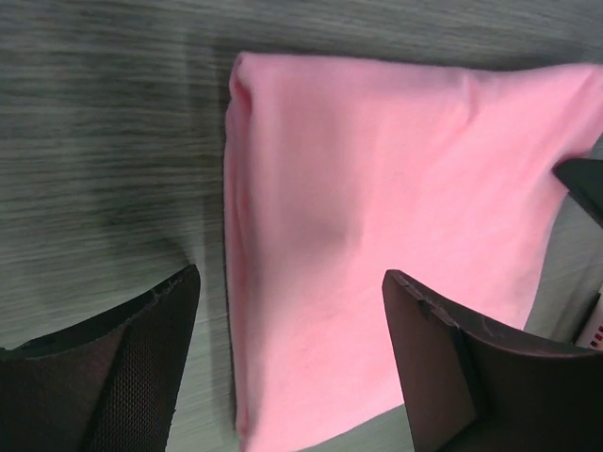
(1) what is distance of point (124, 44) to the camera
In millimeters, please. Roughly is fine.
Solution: Estimated at 110 mm.
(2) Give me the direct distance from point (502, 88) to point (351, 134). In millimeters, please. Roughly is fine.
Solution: My estimate is 84 mm.
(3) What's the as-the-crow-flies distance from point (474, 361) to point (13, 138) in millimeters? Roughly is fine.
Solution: About 135 mm.
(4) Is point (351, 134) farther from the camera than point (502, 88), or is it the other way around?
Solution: It would be point (502, 88).
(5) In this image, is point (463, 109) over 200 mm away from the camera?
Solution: nope
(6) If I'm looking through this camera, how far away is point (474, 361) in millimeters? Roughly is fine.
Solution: I'd say 74 mm.
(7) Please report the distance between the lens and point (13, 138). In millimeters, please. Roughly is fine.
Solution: Approximately 107 mm.
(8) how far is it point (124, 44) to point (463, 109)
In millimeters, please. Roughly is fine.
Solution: Close to 133 mm.
